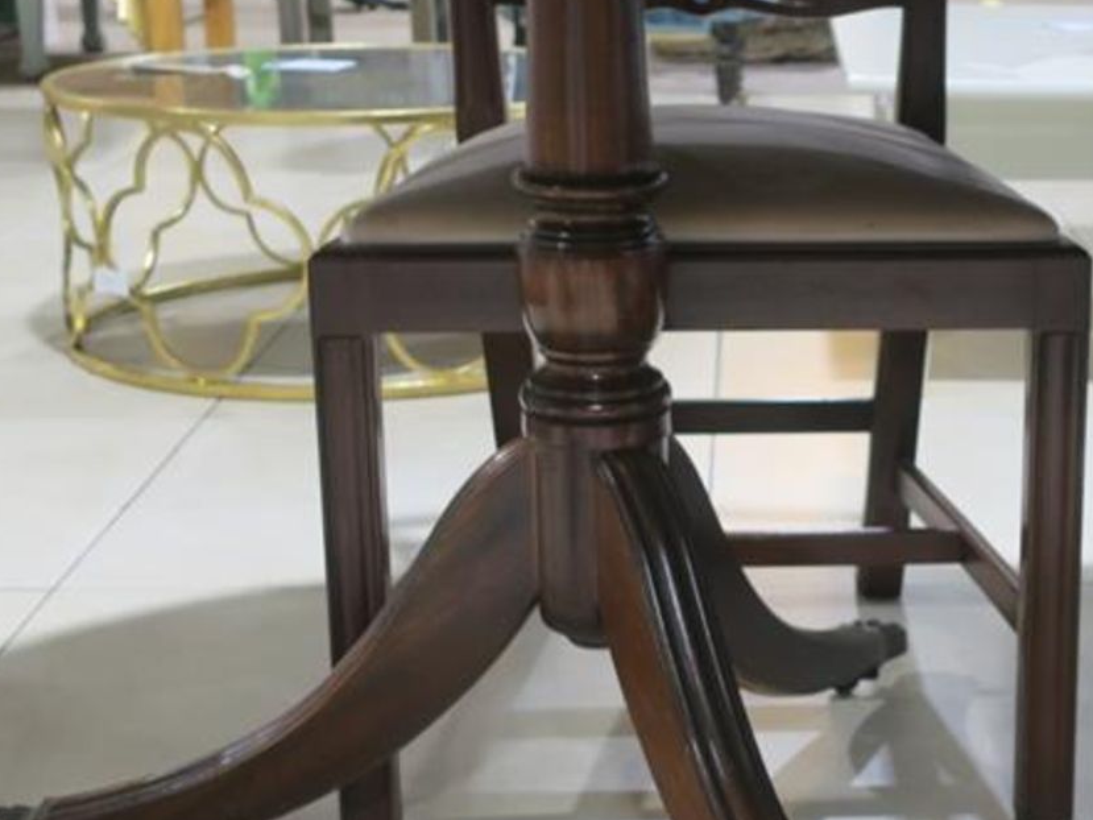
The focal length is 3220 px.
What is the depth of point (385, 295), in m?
1.887
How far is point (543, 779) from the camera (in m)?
2.073
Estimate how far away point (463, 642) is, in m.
1.859
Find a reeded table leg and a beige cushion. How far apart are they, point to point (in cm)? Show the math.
Reeded table leg: pixel (580, 570), depth ~ 182.6 cm
Beige cushion: pixel (736, 190), depth ~ 193.6 cm
Offset across the image ~ 24.0 cm
Depth offset = 193.6 - 182.6 = 11.0 cm
Straight-line distance = sqrt(offset across the image**2 + depth offset**2) = sqrt(24.0**2 + 11.0**2) = 26.4 cm
